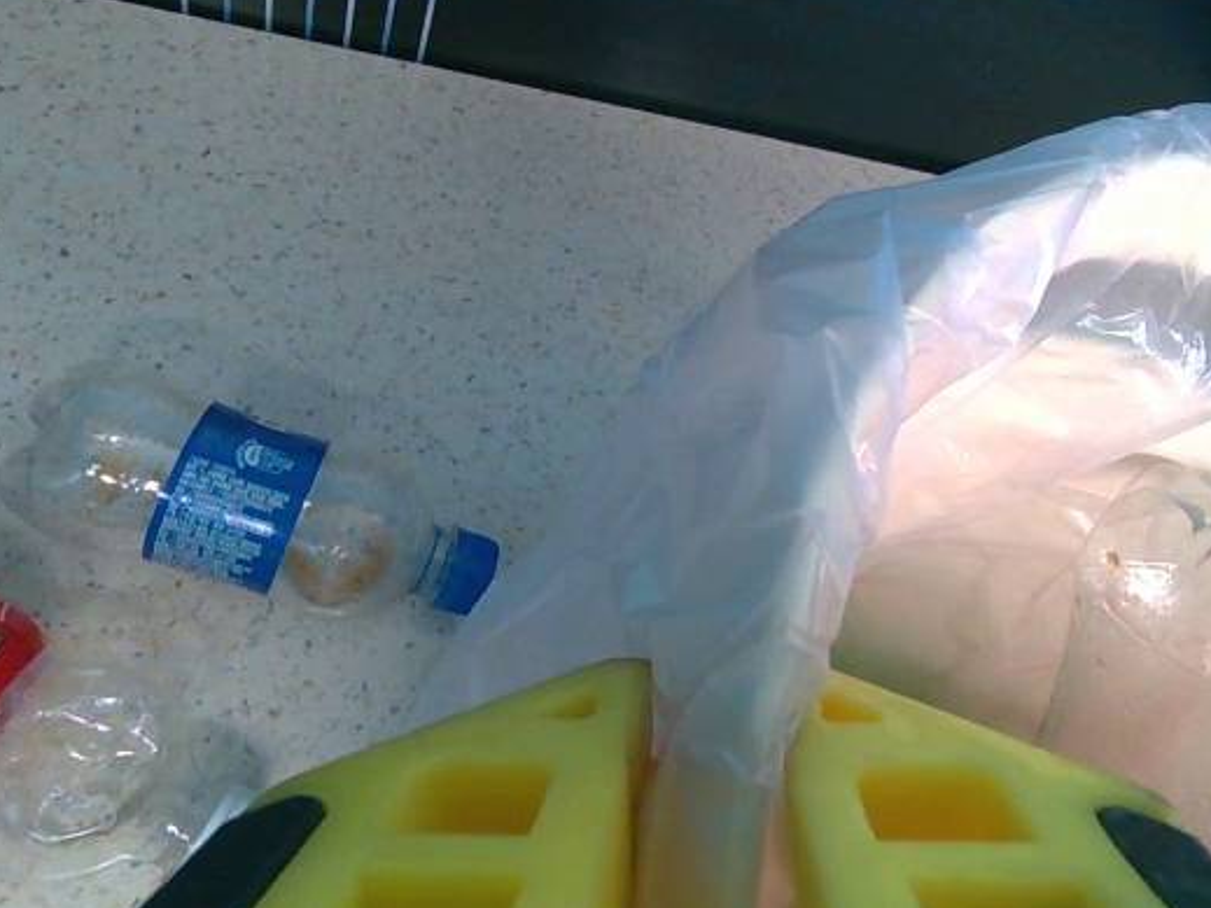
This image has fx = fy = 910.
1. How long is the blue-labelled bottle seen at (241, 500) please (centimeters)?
15.5
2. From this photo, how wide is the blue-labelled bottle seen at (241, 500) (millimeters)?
52
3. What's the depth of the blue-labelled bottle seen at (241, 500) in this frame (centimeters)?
29.3
